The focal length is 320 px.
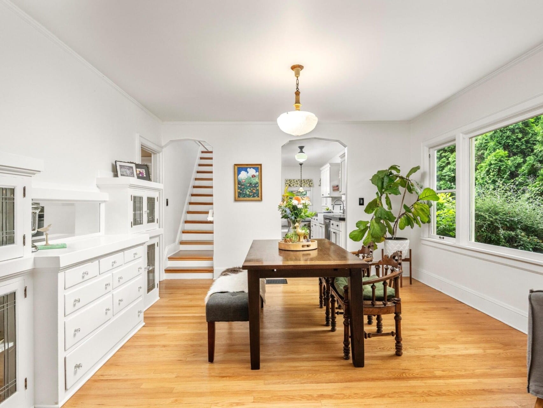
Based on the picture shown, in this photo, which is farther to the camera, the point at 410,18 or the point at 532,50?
the point at 532,50

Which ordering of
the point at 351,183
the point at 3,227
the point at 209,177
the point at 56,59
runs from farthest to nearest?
1. the point at 209,177
2. the point at 351,183
3. the point at 56,59
4. the point at 3,227

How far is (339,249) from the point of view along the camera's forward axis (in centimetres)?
292

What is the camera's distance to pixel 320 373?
7.29 ft

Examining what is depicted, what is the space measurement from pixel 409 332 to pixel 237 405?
5.87 feet

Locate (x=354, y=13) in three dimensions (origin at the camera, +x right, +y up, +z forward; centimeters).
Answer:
(58, 132, 220)

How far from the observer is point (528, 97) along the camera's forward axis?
286cm

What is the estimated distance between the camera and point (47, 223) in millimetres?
2453

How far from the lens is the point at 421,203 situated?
447cm

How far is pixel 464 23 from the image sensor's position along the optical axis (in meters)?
2.33

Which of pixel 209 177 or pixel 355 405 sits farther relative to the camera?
pixel 209 177

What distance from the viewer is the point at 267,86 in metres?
3.56

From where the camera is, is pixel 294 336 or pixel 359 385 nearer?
pixel 359 385

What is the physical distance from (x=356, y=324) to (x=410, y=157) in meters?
3.70

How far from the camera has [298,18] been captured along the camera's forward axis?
2236 mm

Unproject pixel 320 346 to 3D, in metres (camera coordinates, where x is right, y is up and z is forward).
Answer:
(0.41, -1.18, 2.63)

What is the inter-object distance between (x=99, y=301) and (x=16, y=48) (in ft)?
6.01

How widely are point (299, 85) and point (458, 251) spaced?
2771mm

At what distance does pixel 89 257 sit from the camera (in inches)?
84.0

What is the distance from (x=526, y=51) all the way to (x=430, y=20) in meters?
1.23

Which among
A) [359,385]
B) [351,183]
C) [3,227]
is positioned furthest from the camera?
[351,183]

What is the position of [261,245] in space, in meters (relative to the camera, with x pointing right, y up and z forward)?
(-0.11, -0.43, 3.31)

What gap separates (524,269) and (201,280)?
408 cm
